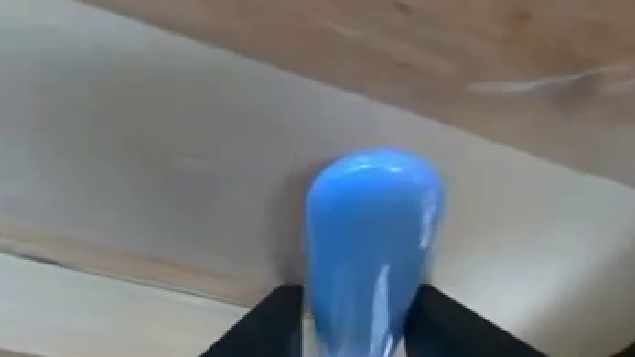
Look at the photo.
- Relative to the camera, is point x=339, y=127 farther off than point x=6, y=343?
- No.
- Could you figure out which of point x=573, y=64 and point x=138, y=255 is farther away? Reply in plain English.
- Point x=138, y=255 is deeper.
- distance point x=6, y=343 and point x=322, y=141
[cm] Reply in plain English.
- It's about 7.7 cm.
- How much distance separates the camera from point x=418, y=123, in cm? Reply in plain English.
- Maybe 7.5 cm.
